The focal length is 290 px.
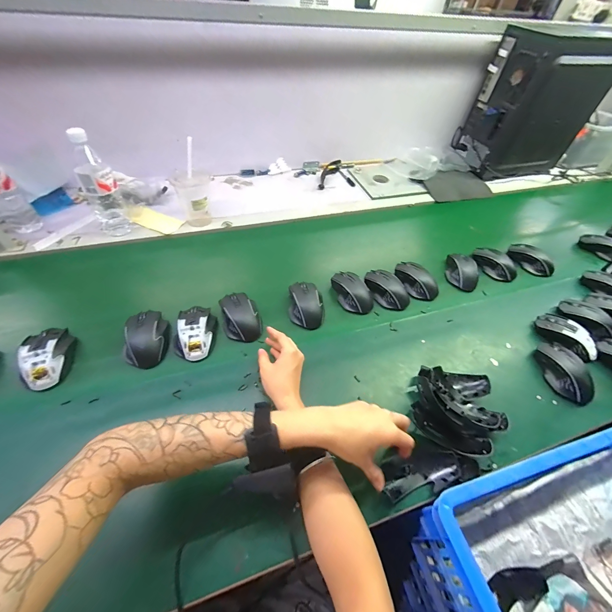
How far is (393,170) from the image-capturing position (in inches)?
40.77

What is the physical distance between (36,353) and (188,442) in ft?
1.263

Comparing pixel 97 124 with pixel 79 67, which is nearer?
pixel 79 67

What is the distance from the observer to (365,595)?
29.2 centimetres

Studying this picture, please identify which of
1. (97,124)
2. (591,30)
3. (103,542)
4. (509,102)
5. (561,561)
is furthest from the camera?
(591,30)

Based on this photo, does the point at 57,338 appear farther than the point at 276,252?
No

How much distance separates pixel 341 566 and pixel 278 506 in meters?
0.108

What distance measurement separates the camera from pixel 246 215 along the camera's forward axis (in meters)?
0.836

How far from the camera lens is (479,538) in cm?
44.5

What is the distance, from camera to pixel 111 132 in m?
0.811

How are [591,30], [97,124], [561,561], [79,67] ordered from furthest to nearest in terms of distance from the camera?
[591,30]
[97,124]
[79,67]
[561,561]

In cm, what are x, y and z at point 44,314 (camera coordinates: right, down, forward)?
(-58.4, 1.8, 65.0)

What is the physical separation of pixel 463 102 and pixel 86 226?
1.216m

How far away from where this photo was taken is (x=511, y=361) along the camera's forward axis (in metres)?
0.571

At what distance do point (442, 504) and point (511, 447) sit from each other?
7.68 inches

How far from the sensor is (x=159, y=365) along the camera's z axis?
53.2 centimetres

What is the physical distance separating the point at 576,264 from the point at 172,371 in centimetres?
103.1

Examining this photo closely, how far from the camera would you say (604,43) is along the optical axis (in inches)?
31.51

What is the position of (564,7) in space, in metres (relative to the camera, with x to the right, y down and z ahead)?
(1.011, -1.169, 1.138)

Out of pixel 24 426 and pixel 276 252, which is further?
pixel 276 252

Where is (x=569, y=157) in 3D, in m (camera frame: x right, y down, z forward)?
(1.049, -0.593, 1.159)

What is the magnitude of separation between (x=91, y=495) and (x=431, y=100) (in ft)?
4.135

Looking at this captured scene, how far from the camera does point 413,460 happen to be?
44.8cm
